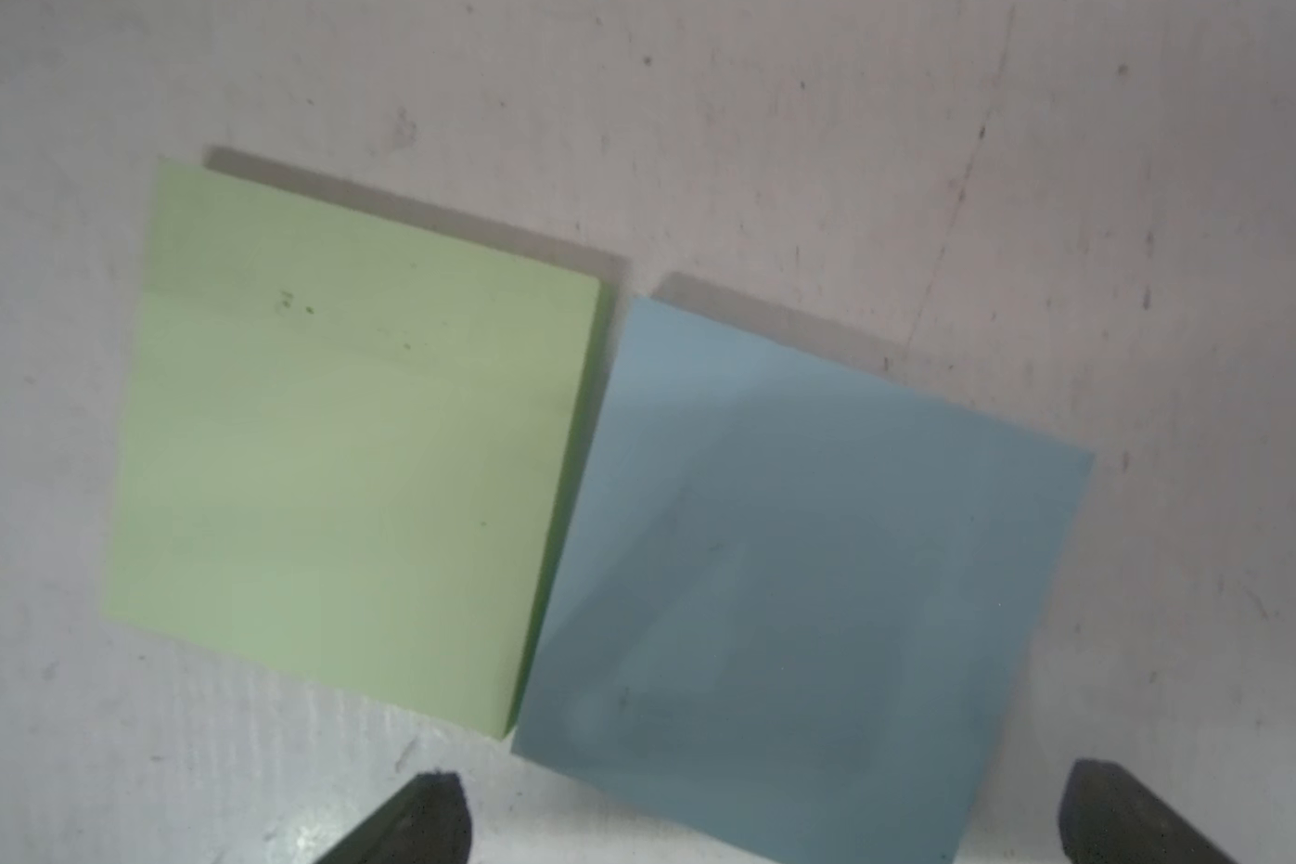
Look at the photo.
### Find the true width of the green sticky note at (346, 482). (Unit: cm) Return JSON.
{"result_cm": 7.6}

